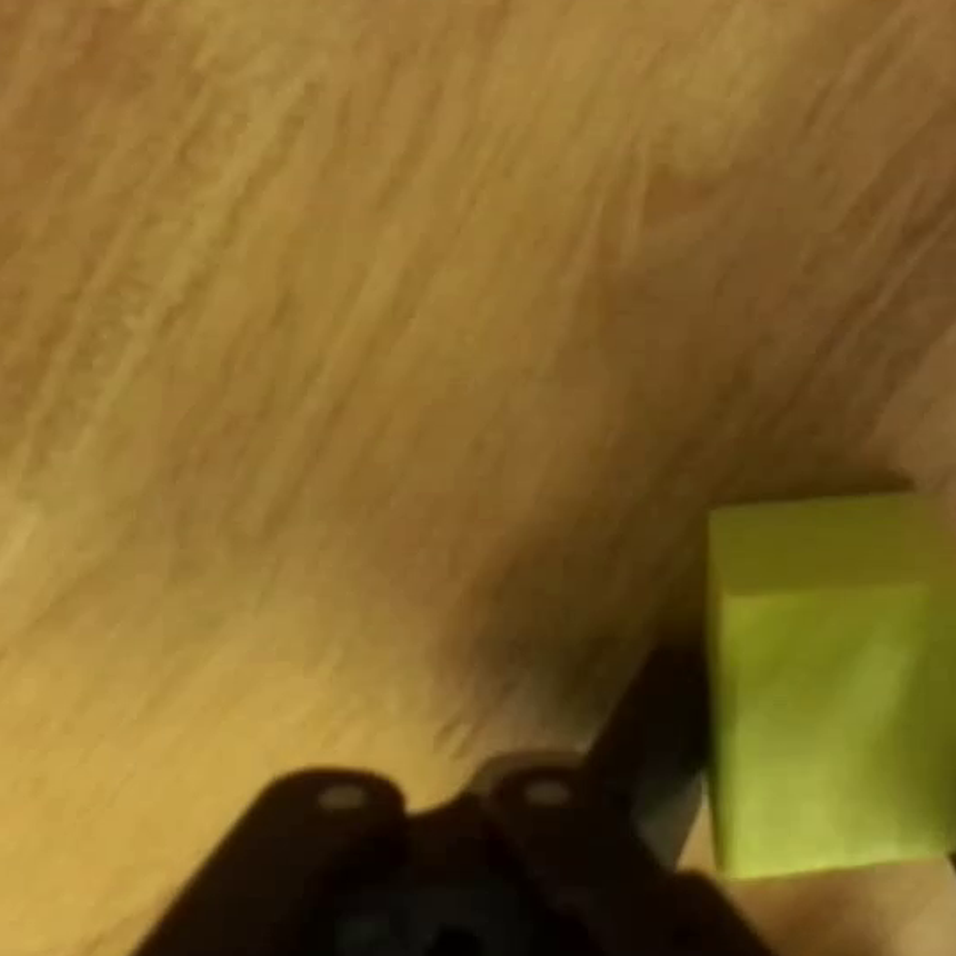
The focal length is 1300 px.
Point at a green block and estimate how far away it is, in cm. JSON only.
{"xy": [848, 581], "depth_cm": 13.4}
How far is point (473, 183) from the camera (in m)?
0.139
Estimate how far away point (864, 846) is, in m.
0.144
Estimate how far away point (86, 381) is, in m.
0.141
